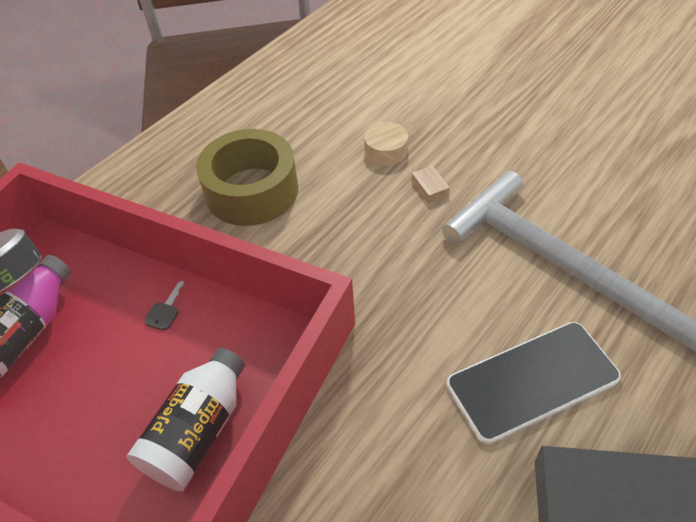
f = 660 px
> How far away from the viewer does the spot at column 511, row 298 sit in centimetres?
65.9 cm
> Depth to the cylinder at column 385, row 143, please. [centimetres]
77.7 cm
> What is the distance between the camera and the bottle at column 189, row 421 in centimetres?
53.4 cm
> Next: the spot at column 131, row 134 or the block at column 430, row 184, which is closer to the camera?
the block at column 430, row 184
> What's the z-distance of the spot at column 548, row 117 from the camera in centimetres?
82.9 cm
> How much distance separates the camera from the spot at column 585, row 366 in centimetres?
59.9 cm
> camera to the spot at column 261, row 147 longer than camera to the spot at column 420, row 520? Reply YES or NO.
YES
